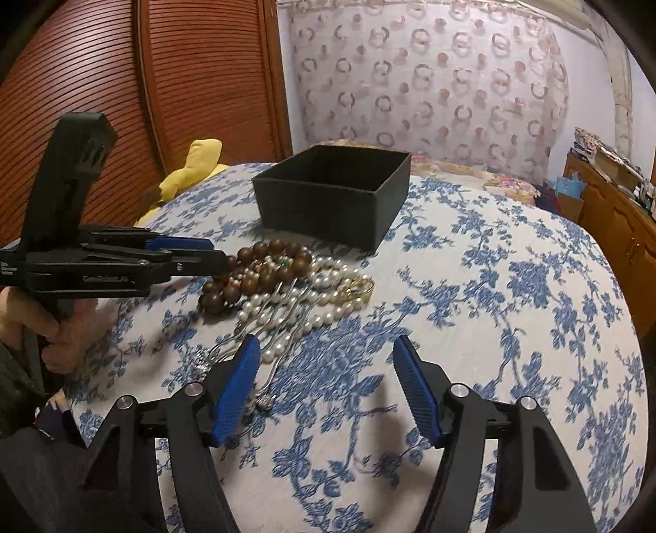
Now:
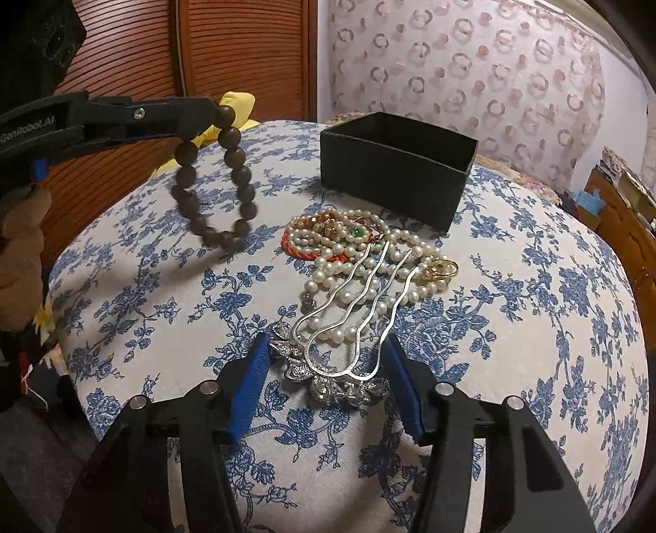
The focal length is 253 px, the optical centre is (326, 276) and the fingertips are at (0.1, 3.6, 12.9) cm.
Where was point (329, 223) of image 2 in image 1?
[260, 260]
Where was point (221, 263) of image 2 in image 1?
[177, 304]
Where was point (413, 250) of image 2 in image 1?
[330, 275]
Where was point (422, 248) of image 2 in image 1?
[339, 272]
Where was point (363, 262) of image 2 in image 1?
[288, 291]
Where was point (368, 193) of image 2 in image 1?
[301, 227]
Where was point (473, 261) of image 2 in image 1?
[401, 274]
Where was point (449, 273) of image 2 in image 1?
[366, 291]
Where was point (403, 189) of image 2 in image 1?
[327, 219]
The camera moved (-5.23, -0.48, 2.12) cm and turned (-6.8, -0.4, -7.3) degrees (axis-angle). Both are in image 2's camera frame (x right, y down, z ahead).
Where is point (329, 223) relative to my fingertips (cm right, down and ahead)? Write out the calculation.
In image 1: (260, 260)
Lens distortion: small
Without the rotation = (260, 260) rotated by (6.8, 0.4, 7.3) degrees = (265, 221)
Parallax in x = 265 - 329 = -64 px
Pixels from centre = 265 - 326 = -61 px
Depth = (focal length * move right - pixels from centre * move ahead) / parallax = (253 * (-5.23) - (-61) * 2.12) / (-64) = (-1323.19 - (-129.32)) / (-64) = -1193.87 / (-64) = 18.7 cm
Right of the camera = (x - centre x) * depth / focal length = (329 - 326) * 18.7 / 253 = 0.2 cm
Down from the camera = (y - centre y) * depth / focal length = (223 - 276) * 18.7 / 253 = -3.9 cm
Offset = (right, down, depth) - fingertips = (0.2, -3.9, 18.7) - (0.1, 3.6, 12.9) = (0.1, -7.5, 5.8) cm
Between the fingers? no
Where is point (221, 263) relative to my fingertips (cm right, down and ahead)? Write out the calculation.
In image 1: (177, 304)
Lens distortion: too large to triangulate
Estimated depth: about 17.0 cm
Right of the camera: about -7.6 cm
Down from the camera: about -1.0 cm
Offset = (right, down, depth) - fingertips = (-7.6, -1.0, 17.0) - (0.1, 3.6, 12.9) = (-7.7, -4.6, 4.1) cm
Between the fingers? no
